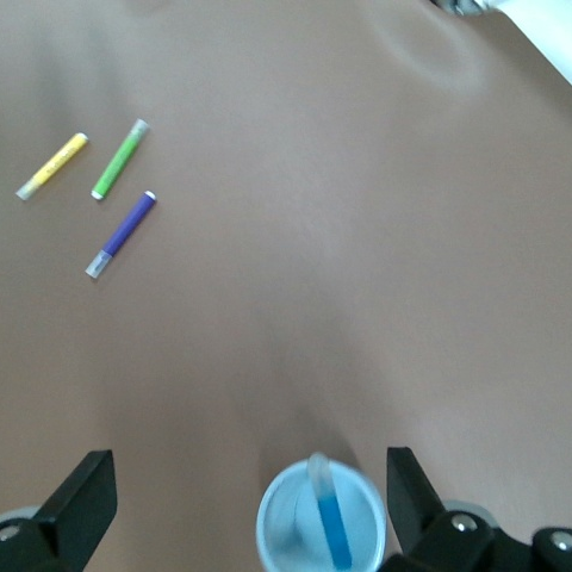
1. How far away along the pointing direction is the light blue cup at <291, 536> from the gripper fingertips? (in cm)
19.8 cm
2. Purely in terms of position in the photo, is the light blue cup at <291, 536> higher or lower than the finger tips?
lower
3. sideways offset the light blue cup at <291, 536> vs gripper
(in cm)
right 2.1 cm
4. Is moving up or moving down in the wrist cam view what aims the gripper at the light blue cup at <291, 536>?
down
